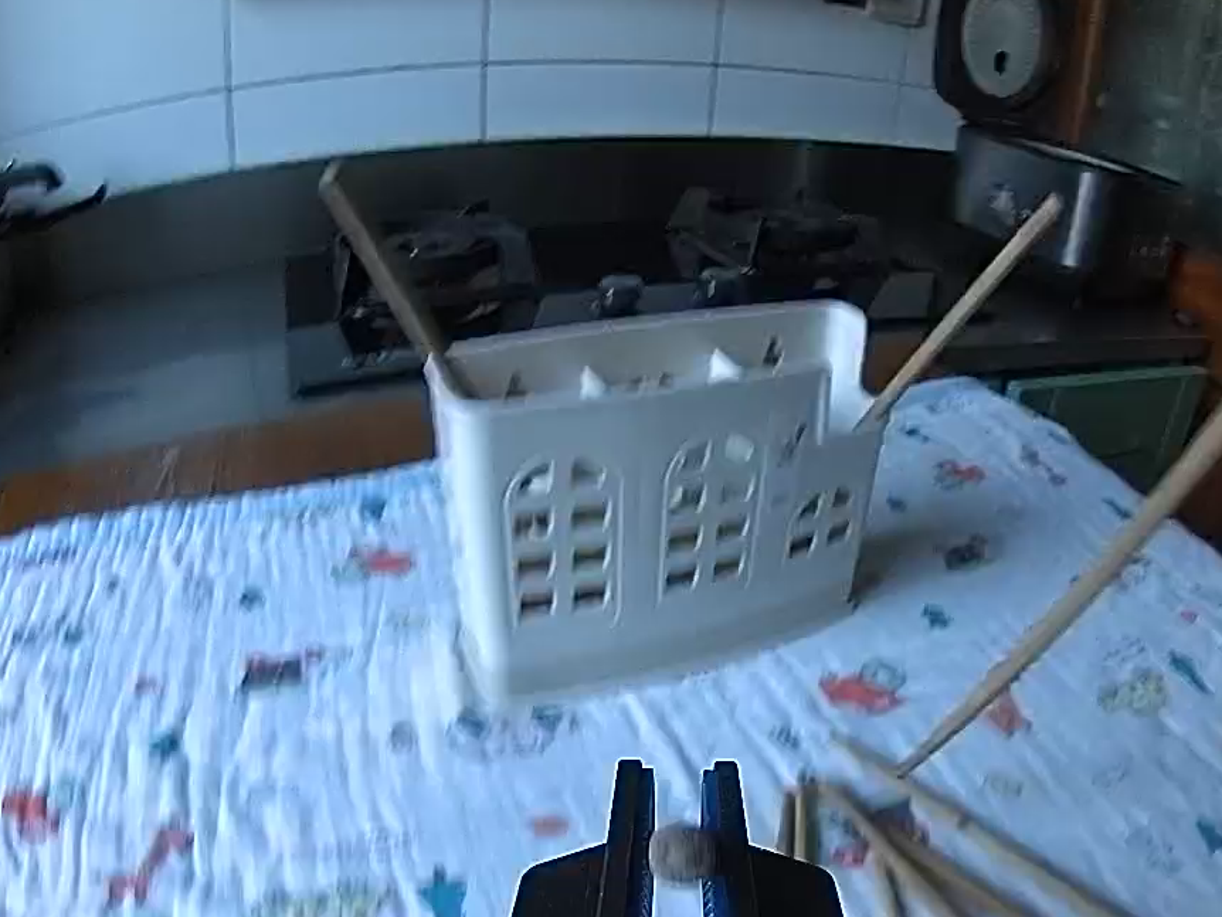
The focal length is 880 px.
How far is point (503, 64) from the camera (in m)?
0.979
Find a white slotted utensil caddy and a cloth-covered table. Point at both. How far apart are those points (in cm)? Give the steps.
White slotted utensil caddy: pixel (672, 503), depth: about 34.3 cm
Cloth-covered table: pixel (133, 730), depth: about 33.6 cm
Offset across the image: about 26.4 cm
Depth offset = 34.3 - 33.6 = 0.7 cm
Straight-line distance = sqrt(offset across the image^2 + depth offset^2) = sqrt(26.4^2 + 0.7^2) = 26.4 cm
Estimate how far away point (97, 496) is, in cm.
49.5
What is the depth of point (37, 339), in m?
0.761
